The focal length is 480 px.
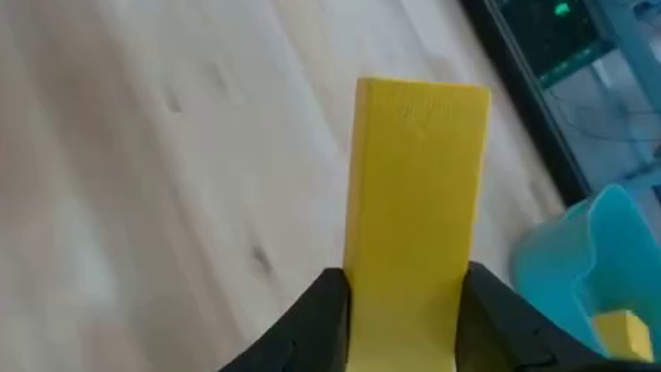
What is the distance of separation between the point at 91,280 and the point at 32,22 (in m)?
0.10

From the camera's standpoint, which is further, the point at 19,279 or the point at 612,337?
the point at 612,337

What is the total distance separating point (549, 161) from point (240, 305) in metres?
0.32

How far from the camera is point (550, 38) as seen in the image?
232.7 centimetres

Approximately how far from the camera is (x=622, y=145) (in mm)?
2787

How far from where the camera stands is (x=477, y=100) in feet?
0.29

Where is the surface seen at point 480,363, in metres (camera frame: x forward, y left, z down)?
(0.069, -0.022, 0.026)

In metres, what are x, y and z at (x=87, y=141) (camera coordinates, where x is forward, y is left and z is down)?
(0.170, 0.086, -0.016)

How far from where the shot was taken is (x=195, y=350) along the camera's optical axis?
163 millimetres

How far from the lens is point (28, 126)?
6.29 inches

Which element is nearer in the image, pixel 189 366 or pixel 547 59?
pixel 189 366

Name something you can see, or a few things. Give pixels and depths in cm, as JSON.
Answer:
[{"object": "yellow bar", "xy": [414, 221], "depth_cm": 9.2}]

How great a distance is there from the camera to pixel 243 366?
0.06 meters

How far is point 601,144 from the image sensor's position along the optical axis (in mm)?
2826

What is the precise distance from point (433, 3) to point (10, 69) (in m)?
0.32

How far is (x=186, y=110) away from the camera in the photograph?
0.661 feet

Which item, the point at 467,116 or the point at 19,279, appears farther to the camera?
the point at 19,279

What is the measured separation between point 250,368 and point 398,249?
0.136ft
